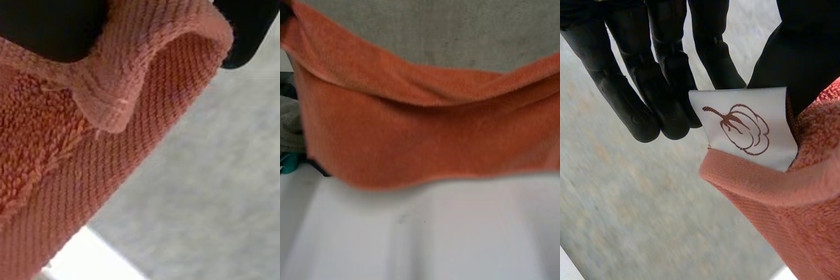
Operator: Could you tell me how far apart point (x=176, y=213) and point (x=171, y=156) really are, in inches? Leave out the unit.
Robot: 3.2
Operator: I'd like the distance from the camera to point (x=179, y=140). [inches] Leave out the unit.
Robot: 26.7
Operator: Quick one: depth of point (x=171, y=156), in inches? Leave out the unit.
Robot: 27.0
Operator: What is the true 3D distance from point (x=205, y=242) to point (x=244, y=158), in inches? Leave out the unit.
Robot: 5.3
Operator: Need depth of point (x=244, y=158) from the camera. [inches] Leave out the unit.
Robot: 26.2
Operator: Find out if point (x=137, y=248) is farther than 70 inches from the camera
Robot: No
